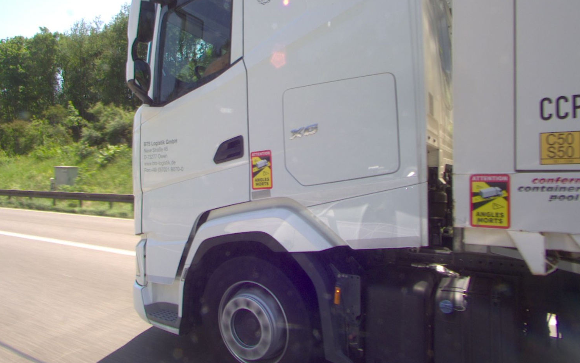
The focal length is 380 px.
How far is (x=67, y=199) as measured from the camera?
18367 millimetres

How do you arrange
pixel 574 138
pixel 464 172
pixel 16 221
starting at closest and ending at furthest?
pixel 574 138 < pixel 464 172 < pixel 16 221

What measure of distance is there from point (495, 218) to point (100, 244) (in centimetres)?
793

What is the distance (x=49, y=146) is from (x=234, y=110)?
33.7m

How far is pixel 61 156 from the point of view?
24467mm

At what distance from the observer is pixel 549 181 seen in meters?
1.83

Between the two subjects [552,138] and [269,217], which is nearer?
[552,138]

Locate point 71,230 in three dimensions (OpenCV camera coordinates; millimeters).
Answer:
(-5775, 1245, 9722)

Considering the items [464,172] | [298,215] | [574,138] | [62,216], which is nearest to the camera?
[574,138]

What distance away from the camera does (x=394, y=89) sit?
217cm

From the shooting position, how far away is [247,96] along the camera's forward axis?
2640 mm

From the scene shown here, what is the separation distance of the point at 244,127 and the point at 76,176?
2064 cm

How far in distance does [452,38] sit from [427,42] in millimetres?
121

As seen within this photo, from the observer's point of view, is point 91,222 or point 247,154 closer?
point 247,154

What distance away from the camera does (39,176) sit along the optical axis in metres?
21.4

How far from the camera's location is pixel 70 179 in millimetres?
19671

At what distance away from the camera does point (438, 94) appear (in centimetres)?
207

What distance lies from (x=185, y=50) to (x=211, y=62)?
427mm

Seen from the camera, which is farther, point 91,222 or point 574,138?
point 91,222

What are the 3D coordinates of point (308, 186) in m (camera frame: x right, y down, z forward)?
(0.11, 0.03, 2.43)

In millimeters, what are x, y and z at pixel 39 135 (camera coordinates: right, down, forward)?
(-22567, -4018, 32898)

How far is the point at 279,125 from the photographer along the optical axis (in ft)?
8.24

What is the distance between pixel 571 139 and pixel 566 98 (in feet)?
0.59
